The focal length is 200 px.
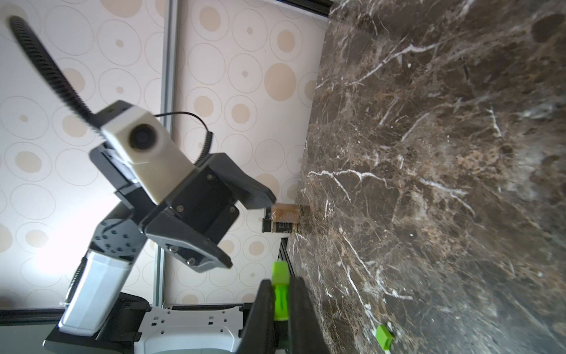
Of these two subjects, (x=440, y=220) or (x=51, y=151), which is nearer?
(x=440, y=220)

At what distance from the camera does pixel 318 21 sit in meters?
0.611

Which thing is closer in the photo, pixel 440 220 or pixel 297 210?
pixel 440 220

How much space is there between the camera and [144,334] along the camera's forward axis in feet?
1.196

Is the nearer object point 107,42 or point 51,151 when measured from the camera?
point 107,42

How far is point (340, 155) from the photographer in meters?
0.399

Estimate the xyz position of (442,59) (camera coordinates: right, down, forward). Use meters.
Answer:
(0.171, -0.117, 0.212)

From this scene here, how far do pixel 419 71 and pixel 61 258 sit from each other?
1015 millimetres

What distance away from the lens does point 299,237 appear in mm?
583

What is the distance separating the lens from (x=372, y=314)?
268mm

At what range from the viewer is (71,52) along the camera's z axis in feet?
1.676

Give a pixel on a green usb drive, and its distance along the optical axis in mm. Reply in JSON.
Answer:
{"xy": [281, 294], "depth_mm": 86}

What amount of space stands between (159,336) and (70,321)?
0.449 ft

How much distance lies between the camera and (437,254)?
193 mm

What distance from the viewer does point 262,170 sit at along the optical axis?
690 millimetres

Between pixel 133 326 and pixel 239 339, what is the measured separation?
7.78 inches

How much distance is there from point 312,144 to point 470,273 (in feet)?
1.415

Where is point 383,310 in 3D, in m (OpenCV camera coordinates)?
(0.127, 0.158, 0.251)
